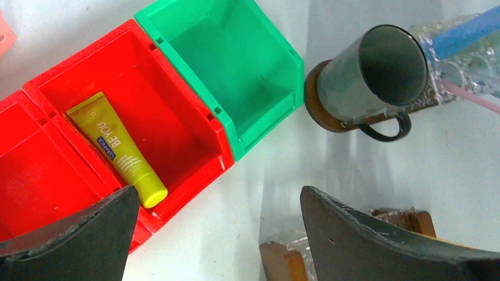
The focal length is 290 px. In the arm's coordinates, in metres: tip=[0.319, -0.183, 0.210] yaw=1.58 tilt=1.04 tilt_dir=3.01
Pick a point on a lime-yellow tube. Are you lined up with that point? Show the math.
Lime-yellow tube: pixel (94, 116)
Spot straight below the gripper: (183, 199)
Error right in the picture ~ -0.099 m
Error up in the picture ~ 0.093 m
Picture right, in the arm's axes = (cos(yaw), sin(yaw)) = (cos(1.58), sin(1.58)) = (-0.009, 1.000)
Picture up, in the arm's axes = (-sin(yaw), cos(yaw)) = (-1.000, -0.009)
Move = error right * picture right + error up * picture up = -0.099 * (-0.009, 1.000) + 0.093 * (-1.000, -0.009) = (-0.092, -0.100) m
Goal = tip + move = (0.319, -0.183) + (-0.092, -0.100) = (0.227, -0.283) m
Length of the move = sqrt((-0.092)**2 + (-0.100)**2) = 0.136 m
Lined up (within 0.02 m)? 0.136 >= 0.02, so no
